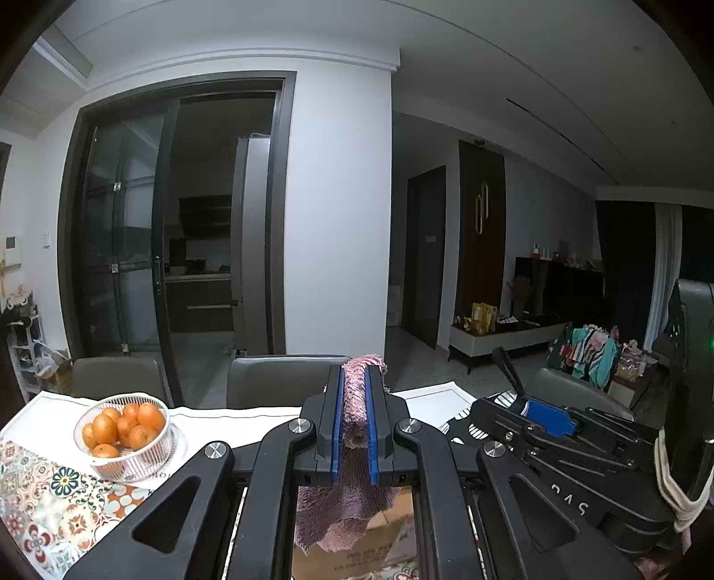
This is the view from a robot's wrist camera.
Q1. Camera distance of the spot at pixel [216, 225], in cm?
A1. 308.2 centimeters

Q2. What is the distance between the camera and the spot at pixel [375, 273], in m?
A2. 1.541 meters

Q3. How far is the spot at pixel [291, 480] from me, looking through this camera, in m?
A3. 0.065 meters

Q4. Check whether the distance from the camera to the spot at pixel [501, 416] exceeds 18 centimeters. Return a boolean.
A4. False

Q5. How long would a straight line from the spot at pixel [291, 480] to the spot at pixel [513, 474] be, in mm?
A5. 63 millimeters

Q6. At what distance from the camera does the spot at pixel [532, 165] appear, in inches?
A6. 101.9 inches

